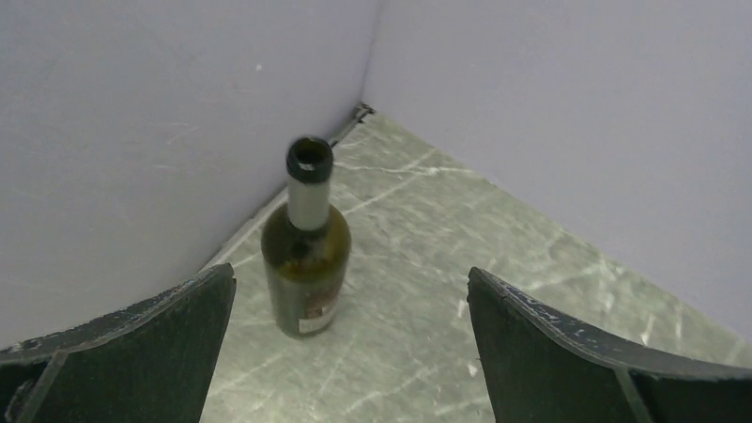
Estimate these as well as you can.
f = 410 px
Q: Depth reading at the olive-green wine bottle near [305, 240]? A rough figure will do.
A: The scene depth at the olive-green wine bottle near [305, 240] is 299 mm.
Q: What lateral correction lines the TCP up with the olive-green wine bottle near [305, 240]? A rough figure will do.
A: Compared with the fingertips, the olive-green wine bottle near [305, 240] sits off to the side by 40 mm left.
